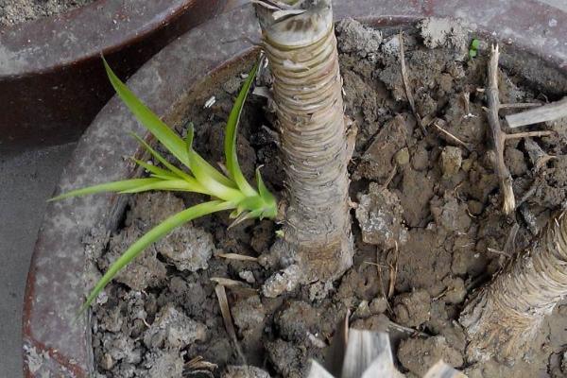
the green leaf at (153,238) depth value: 57 centimetres
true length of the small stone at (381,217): 4 centimetres
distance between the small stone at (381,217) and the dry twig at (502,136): 10 centimetres
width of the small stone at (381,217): 3 centimetres
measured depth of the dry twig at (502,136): 68 centimetres
